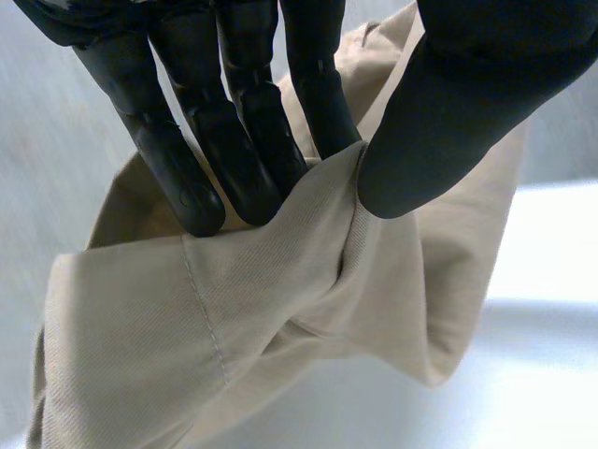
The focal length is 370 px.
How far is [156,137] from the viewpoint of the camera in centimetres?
11.2

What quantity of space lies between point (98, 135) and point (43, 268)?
0.227m

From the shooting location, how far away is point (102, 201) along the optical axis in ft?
1.951

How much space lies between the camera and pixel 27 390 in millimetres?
550

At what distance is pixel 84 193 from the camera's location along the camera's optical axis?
584 millimetres

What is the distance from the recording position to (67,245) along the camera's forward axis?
1.883 ft

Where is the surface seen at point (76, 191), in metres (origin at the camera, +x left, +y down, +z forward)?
(0.356, -0.058, 0.579)

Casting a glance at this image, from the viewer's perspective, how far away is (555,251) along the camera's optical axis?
0.487 m

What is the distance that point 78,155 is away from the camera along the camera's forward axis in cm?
58.1

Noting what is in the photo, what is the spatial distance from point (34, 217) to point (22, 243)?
0.042m

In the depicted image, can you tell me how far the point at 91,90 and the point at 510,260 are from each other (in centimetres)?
69.0

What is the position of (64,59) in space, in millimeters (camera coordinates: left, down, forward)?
(372, -265, 573)

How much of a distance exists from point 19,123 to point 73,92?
0.297 ft

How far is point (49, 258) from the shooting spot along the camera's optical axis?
564mm

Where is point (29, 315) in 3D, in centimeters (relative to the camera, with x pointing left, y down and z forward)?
(41.1, 13.4, 55.3)

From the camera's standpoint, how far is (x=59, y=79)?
0.570 m

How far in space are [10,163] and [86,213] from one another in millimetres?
124

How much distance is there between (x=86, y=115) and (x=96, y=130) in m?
0.027
